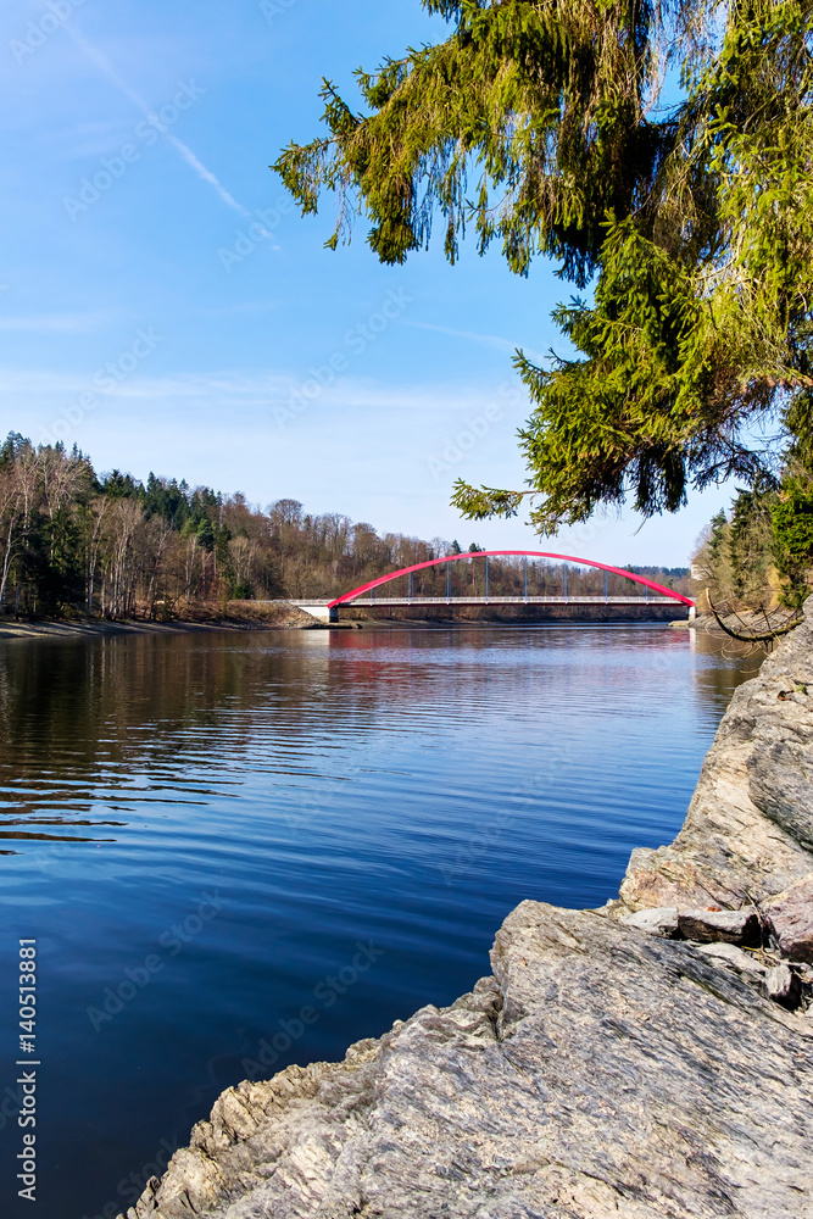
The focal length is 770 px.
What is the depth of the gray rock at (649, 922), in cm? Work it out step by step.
Endpoints: (620, 921), (677, 921)
Real size ≈ 29.4 cm
Apparent size = 677 - 620 = 57 px
Depth = focal length * real size / apparent size = 770 * 29.4 / 57 = 397.2 cm
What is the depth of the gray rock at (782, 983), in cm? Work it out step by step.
Endpoints: (783, 963), (783, 1006)
Real size ≈ 17.0 cm
Apparent size = 1006 - 963 = 43 px
Depth = focal length * real size / apparent size = 770 * 17.0 / 43 = 304.4 cm
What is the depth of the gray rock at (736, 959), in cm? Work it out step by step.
Endpoints: (698, 947), (766, 970)
Real size ≈ 31.3 cm
Apparent size = sqrt((766 - 698)^2 + (970 - 947)^2) = 72 px
Depth = focal length * real size / apparent size = 770 * 31.3 / 72 = 334.7 cm
